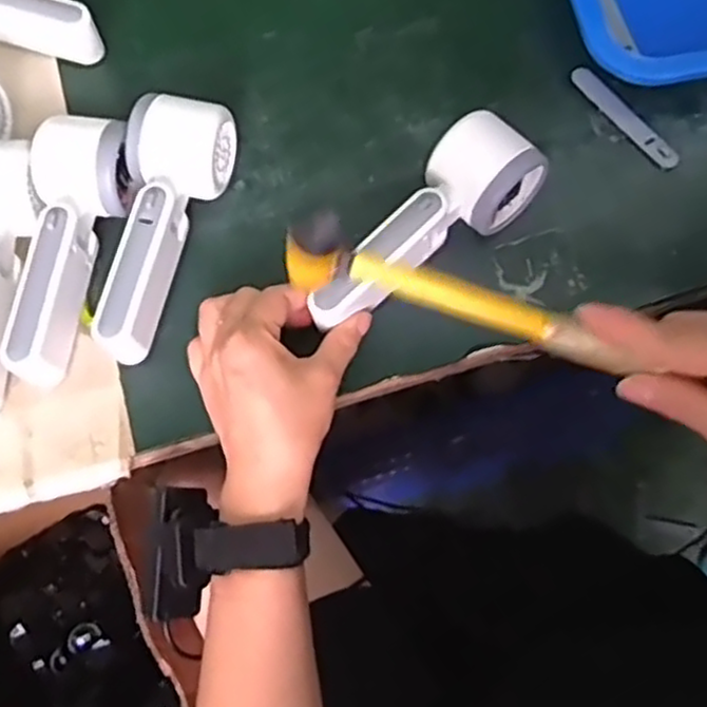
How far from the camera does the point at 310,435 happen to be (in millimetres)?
394

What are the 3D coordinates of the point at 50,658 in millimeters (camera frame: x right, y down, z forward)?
(-376, 379, 930)

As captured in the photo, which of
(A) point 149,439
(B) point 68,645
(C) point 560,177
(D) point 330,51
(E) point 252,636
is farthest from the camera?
(B) point 68,645

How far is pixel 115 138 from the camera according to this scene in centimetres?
45.6

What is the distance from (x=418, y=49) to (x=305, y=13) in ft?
0.30

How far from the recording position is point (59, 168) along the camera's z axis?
45.3 cm

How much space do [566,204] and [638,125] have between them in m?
0.08

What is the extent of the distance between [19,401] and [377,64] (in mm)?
331

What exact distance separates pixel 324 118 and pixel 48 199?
0.19 meters

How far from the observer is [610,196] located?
485 mm

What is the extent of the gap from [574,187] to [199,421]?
28.1cm

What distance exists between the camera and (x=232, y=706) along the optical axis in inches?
14.59

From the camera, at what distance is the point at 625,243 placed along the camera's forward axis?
476 mm

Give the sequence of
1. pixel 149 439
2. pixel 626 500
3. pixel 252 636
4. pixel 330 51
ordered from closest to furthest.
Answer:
pixel 252 636, pixel 149 439, pixel 330 51, pixel 626 500

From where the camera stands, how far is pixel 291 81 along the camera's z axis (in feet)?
1.75

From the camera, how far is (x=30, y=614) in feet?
3.09

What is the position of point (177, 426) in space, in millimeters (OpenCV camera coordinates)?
(-104, 43, 444)

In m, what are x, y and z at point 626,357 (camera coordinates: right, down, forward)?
(0.127, 0.002, 0.350)

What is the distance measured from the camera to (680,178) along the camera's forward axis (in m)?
0.49

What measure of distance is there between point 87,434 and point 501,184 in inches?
11.37

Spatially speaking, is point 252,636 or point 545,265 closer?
point 252,636

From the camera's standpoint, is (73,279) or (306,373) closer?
(306,373)

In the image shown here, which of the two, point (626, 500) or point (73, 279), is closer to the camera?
point (73, 279)
